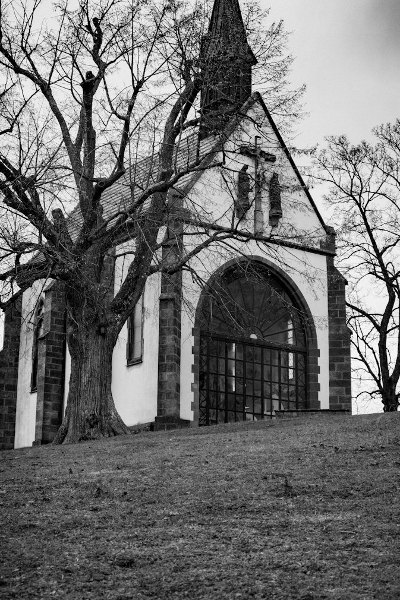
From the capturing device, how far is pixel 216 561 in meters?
6.70

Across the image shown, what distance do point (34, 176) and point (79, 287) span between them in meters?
2.74

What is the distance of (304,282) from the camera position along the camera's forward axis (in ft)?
84.2

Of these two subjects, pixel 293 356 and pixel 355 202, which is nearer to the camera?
pixel 293 356

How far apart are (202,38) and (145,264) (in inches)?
208

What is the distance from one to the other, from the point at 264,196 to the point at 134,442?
12.3 metres

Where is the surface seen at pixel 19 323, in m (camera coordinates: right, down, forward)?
(-6.11, 0.79, 29.67)

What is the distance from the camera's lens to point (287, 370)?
25.1m

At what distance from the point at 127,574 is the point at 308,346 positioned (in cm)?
1927

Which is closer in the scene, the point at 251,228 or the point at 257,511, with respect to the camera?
the point at 257,511

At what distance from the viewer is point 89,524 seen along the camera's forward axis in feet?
25.9

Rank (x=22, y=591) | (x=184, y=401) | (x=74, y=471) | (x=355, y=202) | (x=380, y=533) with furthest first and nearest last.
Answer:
(x=355, y=202)
(x=184, y=401)
(x=74, y=471)
(x=380, y=533)
(x=22, y=591)

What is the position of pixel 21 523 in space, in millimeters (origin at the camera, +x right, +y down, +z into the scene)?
(-1617, 2013, 8022)

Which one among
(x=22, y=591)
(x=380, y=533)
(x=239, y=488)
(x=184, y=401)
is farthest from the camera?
(x=184, y=401)

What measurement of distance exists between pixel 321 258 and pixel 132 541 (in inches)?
785

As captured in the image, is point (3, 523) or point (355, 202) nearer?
point (3, 523)

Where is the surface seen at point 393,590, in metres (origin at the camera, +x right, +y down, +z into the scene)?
(1.29, 1.93, 5.93)

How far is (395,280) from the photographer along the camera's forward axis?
30267 millimetres

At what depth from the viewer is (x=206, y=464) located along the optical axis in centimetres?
1084

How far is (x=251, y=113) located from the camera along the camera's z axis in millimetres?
26657

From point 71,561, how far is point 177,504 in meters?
1.97

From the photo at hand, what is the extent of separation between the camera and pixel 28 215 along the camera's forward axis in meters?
18.5

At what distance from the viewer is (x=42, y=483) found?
10.1 m
